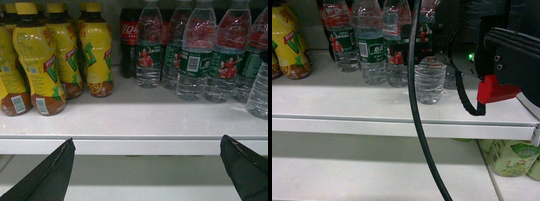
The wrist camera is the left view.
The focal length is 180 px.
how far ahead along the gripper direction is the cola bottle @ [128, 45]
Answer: It's 0.425 meters.
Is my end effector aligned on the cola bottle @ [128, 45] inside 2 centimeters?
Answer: No
